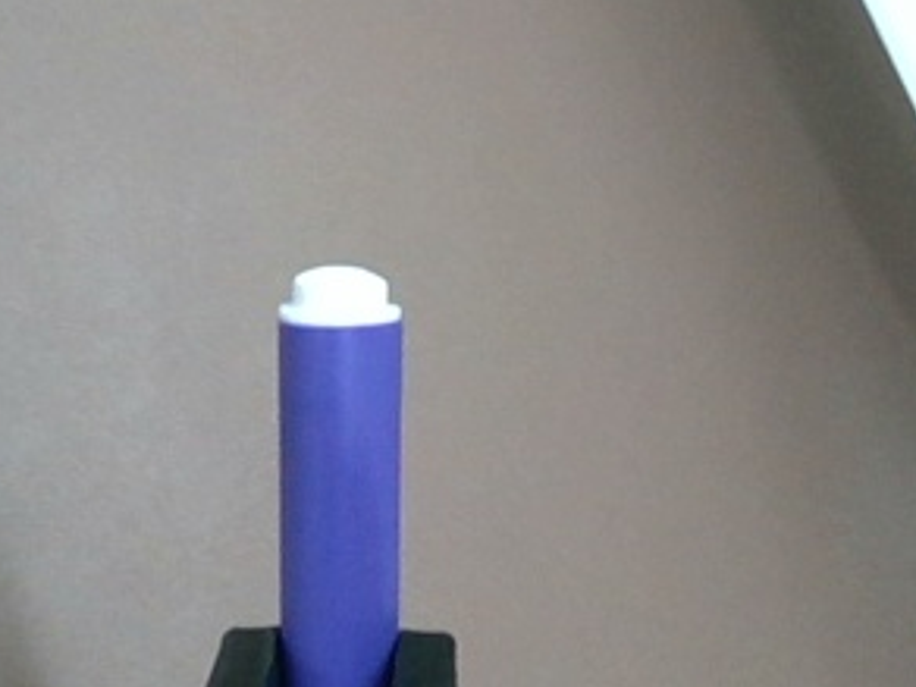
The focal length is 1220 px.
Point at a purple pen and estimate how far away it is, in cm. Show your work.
Position in the image: (343, 327)
Opposite edges: (283, 627), (396, 627)
Span in pixels = 396 - 283 = 113 px
Real span ~ 1.4 cm
Distance from the camera = focal length * real span / span in pixels = 1220 * 1.4 / 113 = 15.1 cm
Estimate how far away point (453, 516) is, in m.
0.367
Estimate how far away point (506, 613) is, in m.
0.363
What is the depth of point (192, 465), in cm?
34.7
